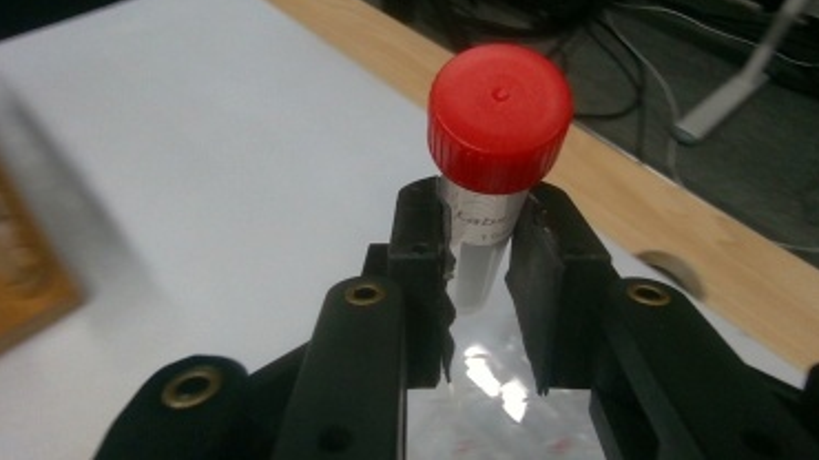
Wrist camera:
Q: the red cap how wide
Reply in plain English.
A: I'd put it at 0.017 m.
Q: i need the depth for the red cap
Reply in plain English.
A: It's roughly 0.059 m from the lens.
